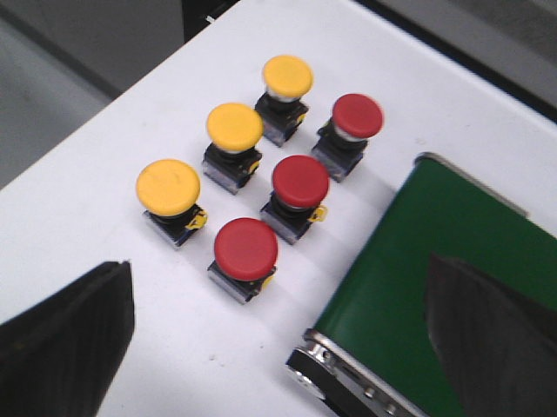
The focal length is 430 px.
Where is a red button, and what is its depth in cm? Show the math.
Pixel: (246, 247)
Endpoints: (214, 249), (277, 249)
Apparent size = 277 - 214 = 63 px
True size: about 3.6 cm
Depth = focal length * true size / apparent size = 430 * 3.6 / 63 = 24.6 cm
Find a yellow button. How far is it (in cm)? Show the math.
Pixel: (167, 186)
Endpoints: (136, 187), (199, 187)
Apparent size = 199 - 136 = 63 px
True size: about 3.7 cm
Depth = focal length * true size / apparent size = 430 * 3.7 / 63 = 25.3 cm
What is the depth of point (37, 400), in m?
0.064
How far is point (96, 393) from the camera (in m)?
0.083
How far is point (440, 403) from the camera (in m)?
0.233
